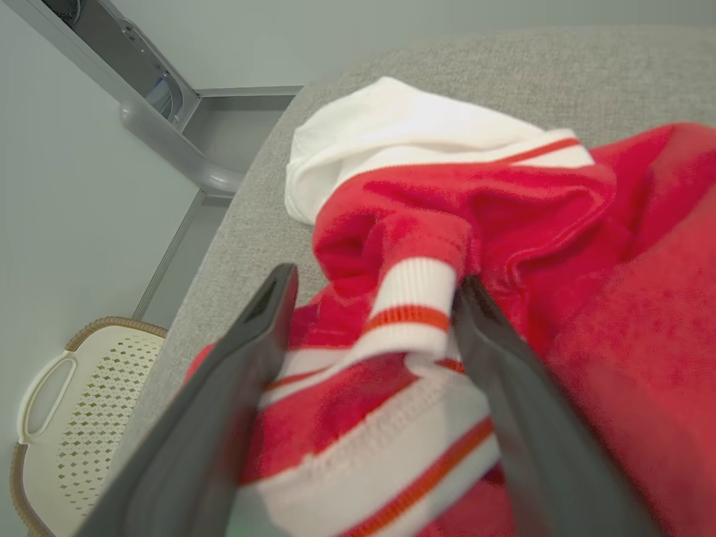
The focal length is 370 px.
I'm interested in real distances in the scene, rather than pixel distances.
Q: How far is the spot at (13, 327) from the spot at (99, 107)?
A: It comes to 29.0 centimeters.
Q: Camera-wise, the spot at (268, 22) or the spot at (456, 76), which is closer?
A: The spot at (456, 76) is nearer the lens.
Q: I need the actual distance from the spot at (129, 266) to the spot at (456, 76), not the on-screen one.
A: Roughly 54.9 centimeters.
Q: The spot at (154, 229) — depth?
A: It's roughly 57.0 centimeters from the lens.
